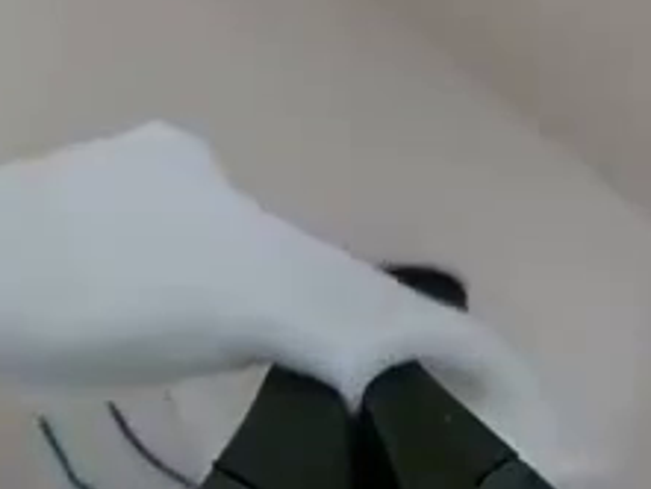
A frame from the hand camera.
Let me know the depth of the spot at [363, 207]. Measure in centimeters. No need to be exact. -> 33
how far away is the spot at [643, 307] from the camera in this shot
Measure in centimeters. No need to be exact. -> 34
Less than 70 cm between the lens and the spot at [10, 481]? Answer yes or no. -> yes
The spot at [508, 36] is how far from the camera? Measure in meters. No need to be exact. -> 0.32
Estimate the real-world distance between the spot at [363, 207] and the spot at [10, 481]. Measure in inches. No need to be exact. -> 6
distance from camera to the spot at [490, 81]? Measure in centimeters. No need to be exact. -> 34
